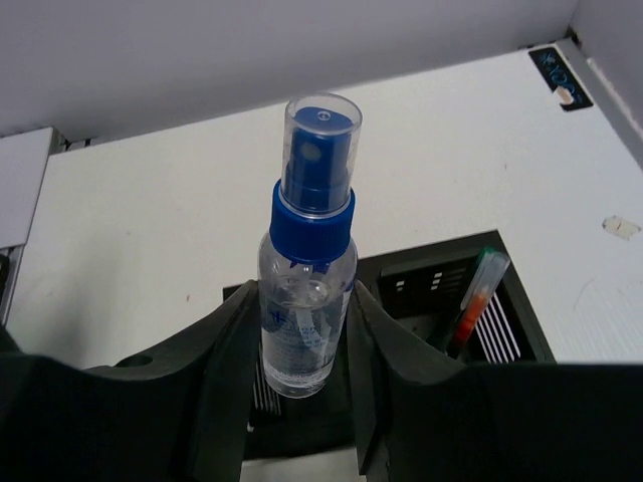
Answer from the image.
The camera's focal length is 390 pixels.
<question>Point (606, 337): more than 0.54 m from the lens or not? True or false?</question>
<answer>false</answer>
